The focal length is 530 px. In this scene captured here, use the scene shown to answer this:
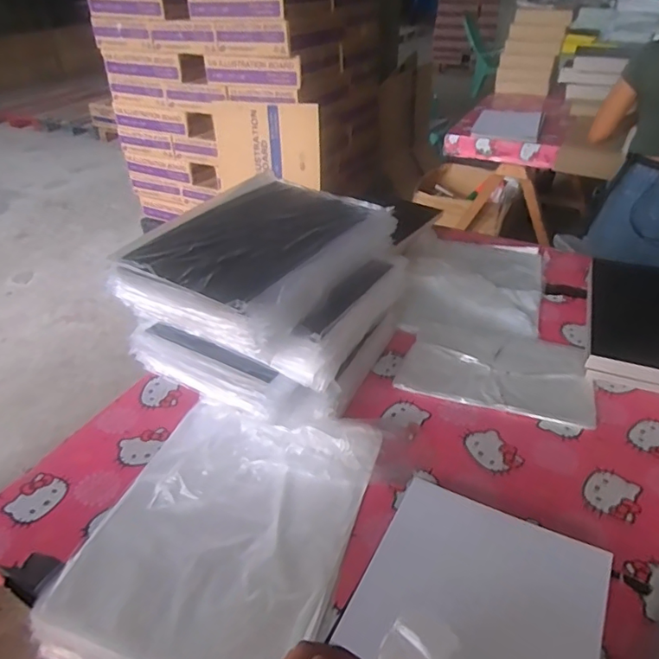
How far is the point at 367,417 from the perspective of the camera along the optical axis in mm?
901

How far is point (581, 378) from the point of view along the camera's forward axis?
975 millimetres

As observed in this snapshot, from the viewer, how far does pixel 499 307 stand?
3.807 ft

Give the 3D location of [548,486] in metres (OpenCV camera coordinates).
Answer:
(0.328, 0.235, 0.791)

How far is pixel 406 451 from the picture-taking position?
84.8 cm

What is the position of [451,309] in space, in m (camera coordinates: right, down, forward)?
(0.264, -0.044, 1.146)

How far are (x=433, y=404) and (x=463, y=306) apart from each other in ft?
1.028

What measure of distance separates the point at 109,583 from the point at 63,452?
10.88 inches

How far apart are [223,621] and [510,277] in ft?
3.182

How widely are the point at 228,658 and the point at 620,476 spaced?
1.997 ft

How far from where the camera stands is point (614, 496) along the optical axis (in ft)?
2.523

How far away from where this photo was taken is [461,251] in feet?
4.521

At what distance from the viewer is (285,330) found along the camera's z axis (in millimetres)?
762

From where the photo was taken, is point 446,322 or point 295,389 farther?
point 446,322

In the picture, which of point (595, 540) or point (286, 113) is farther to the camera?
point (286, 113)

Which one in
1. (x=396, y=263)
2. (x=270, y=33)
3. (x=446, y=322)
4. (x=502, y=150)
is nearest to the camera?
(x=396, y=263)

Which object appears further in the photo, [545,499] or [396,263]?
[396,263]

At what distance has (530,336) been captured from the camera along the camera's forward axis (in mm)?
1079

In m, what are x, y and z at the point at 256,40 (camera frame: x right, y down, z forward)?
(-0.357, -1.413, 2.579)

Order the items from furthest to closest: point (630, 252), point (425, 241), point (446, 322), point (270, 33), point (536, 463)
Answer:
point (270, 33)
point (630, 252)
point (425, 241)
point (446, 322)
point (536, 463)

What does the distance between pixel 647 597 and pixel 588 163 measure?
6.059ft

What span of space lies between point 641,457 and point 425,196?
200.5cm

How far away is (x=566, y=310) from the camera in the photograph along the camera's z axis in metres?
1.154
